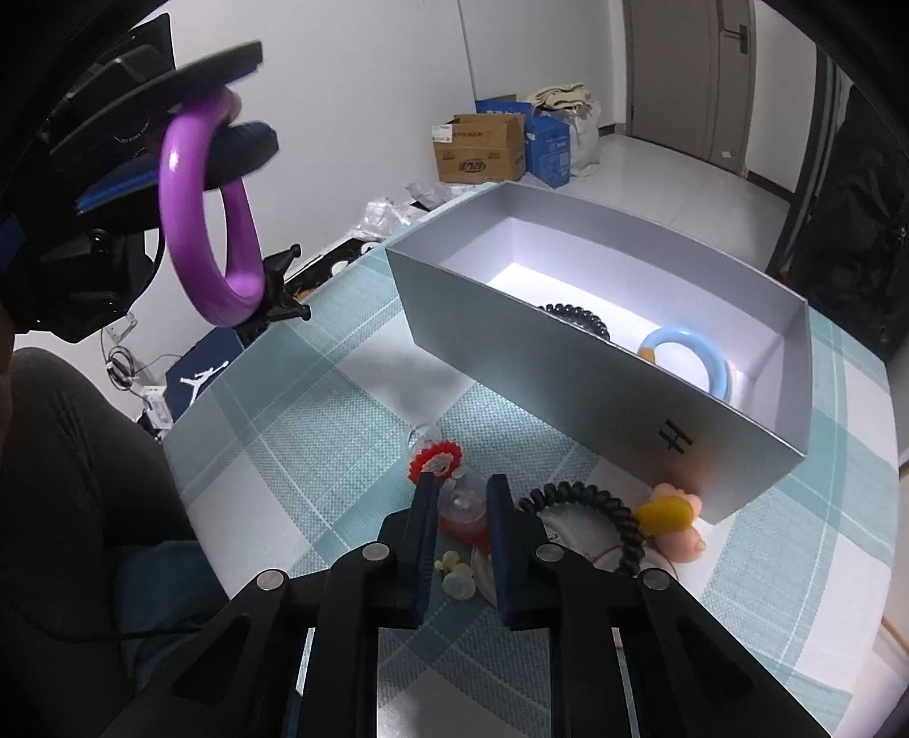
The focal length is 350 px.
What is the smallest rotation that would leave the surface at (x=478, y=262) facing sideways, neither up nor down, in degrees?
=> Roughly 2°.
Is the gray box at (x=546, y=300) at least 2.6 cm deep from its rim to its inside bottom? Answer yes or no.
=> Yes.
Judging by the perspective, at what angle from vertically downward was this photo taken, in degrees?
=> Roughly 41°.
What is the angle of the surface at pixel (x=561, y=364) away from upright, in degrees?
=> Roughly 0°.
